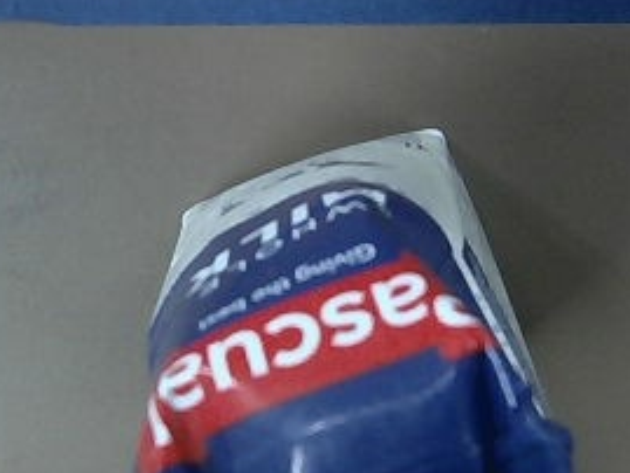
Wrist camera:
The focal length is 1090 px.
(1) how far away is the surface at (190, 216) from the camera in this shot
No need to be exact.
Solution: 30 cm
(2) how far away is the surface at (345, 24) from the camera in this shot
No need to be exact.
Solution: 29 cm
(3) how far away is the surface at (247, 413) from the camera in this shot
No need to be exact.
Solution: 13 cm
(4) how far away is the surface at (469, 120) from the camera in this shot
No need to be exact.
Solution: 30 cm
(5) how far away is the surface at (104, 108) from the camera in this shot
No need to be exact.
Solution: 29 cm
